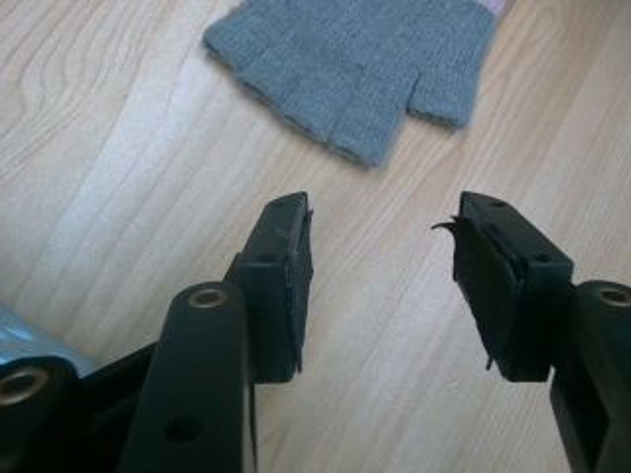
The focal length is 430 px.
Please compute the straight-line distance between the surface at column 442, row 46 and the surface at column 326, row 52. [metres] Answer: About 0.057 metres
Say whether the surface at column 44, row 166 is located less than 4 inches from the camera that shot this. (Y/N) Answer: N
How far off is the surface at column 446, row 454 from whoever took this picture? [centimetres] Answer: About 16.6 centimetres
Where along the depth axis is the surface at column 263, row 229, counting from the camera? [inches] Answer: About 3.7 inches
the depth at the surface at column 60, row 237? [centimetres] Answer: About 16.6 centimetres
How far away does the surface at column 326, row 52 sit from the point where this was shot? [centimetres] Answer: About 19.4 centimetres
